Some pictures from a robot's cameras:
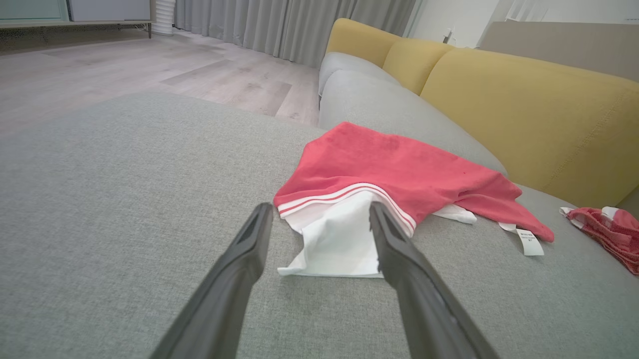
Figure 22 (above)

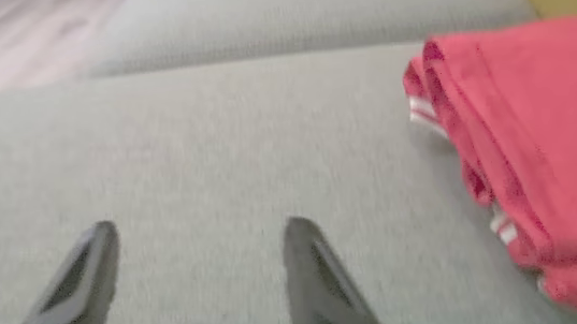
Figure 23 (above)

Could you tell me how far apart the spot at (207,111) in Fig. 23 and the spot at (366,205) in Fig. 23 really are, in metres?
Straight line: 0.14 metres.
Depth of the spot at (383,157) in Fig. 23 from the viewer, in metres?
Maybe 0.30 metres.
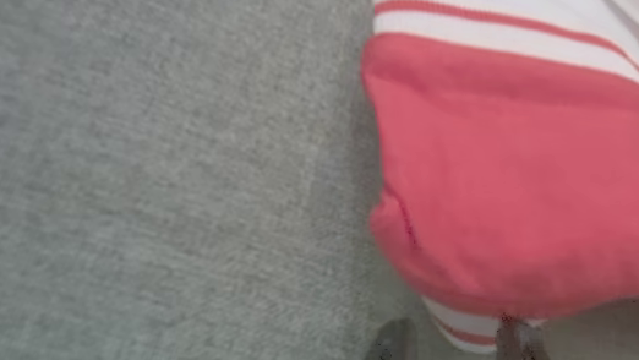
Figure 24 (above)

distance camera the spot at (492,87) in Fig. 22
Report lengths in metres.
Maybe 0.97 metres.
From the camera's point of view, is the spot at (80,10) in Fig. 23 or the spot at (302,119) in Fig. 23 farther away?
My answer is the spot at (80,10) in Fig. 23.
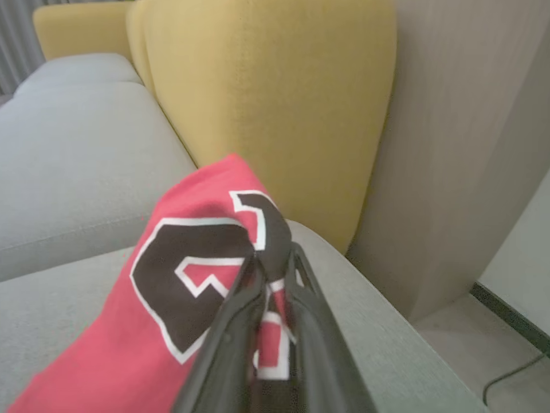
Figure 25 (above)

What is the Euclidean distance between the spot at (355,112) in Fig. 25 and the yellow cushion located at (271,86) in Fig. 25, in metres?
It's about 0.15 metres.
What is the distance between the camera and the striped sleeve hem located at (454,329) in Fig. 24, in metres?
The depth is 0.10 metres.
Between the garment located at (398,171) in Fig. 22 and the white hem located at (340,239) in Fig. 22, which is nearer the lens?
The white hem is nearer the lens.
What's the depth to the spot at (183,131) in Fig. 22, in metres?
0.32 metres, roughly.
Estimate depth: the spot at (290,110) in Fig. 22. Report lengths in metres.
1.69 metres from the camera.
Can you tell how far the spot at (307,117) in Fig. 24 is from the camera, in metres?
0.12 metres from the camera.
